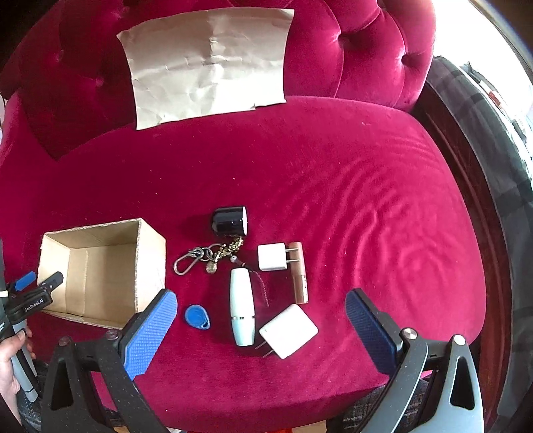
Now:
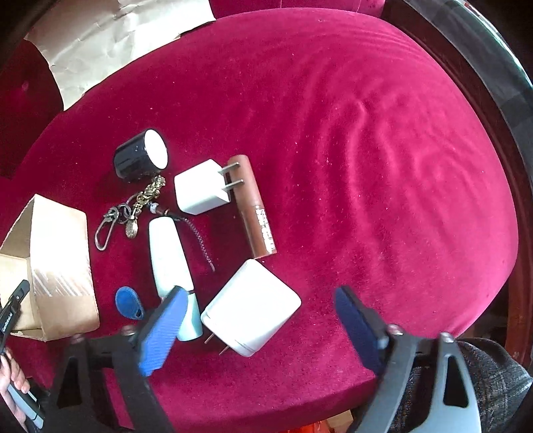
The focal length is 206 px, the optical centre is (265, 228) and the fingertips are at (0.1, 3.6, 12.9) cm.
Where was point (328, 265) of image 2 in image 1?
[334, 315]
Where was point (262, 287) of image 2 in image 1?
[299, 320]
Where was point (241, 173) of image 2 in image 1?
[297, 254]
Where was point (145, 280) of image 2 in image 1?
[217, 304]
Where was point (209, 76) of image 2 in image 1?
[280, 167]
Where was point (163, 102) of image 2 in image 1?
[243, 175]
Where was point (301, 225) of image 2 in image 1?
[323, 290]
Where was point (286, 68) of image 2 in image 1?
[333, 175]
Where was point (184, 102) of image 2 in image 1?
[260, 183]
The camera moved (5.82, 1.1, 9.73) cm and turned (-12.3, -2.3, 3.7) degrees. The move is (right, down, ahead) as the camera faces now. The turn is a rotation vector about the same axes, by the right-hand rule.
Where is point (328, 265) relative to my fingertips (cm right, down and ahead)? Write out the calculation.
In image 1: (334, 315)
Lens distortion: too large to triangulate
Estimated depth ≈ 13.5 cm
Right of the camera ≈ 4.3 cm
Down from the camera ≈ 2.5 cm
Offset = (right, down, depth) - fingertips = (4.3, 2.5, 13.5) - (0.1, 3.6, 12.9) = (4.2, -1.1, 0.6) cm
Between the fingers? maybe
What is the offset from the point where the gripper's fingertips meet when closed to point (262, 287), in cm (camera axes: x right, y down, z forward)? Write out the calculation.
In image 1: (299, 320)
Lens distortion: too large to triangulate
Estimated depth ≈ 12.3 cm
Right of the camera = (x - centre x) · depth / focal length = (262 - 265) · 12.3 / 206 = -0.2 cm
Down from the camera = (y - centre y) · depth / focal length = (287 - 228) · 12.3 / 206 = 3.5 cm
Offset = (right, down, depth) - fingertips = (-0.2, 3.5, 12.3) - (0.1, 3.6, 12.9) = (-0.3, -0.1, -0.6) cm
Between the fingers? yes
